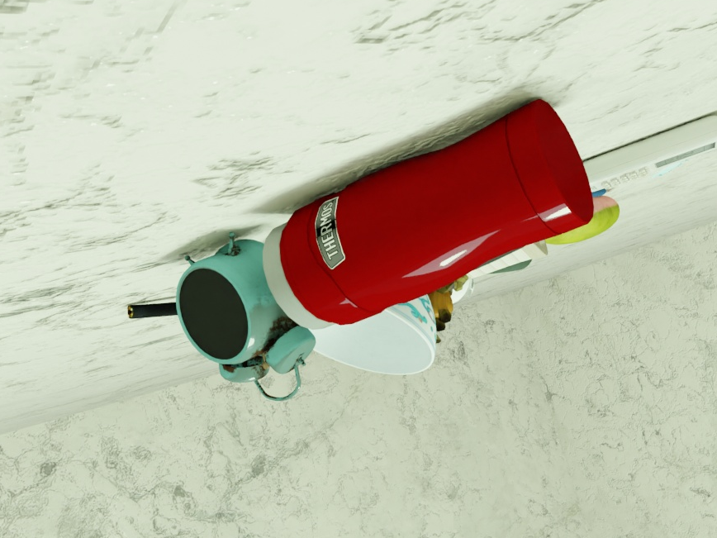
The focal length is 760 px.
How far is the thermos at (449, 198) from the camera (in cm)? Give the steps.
Edge pixels: (271, 292), (578, 154)
Actual span across the line of sight: about 21.4 cm
Span in the image = sqrt((578 - 271)^2 + (292 - 154)^2) = 337 px
Depth = focal length * actual span / span in the image = 760 * 21.4 / 337 = 48.3 cm
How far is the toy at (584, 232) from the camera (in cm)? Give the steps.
Edge pixels: (557, 245), (611, 197)
Actual span across the line of sight: about 8.7 cm
Span in the image = sqrt((611 - 557)^2 + (245 - 197)^2) = 72 px
Depth = focal length * actual span / span in the image = 760 * 8.7 / 72 = 91.8 cm
